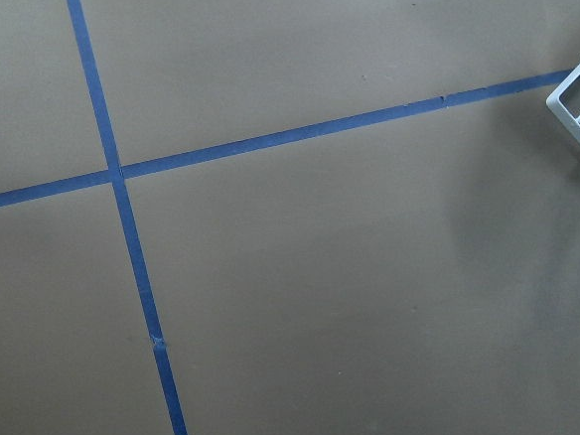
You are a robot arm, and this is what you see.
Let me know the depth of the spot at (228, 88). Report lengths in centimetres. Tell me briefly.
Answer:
36.0 centimetres from the camera.
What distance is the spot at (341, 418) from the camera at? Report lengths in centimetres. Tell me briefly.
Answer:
Around 37.3 centimetres.
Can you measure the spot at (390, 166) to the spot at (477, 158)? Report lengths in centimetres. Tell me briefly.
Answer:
Straight line: 7.3 centimetres.
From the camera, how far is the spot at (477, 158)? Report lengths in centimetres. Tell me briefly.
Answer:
About 38.1 centimetres from the camera.
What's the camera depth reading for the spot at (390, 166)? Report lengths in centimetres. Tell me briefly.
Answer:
37.4 centimetres.
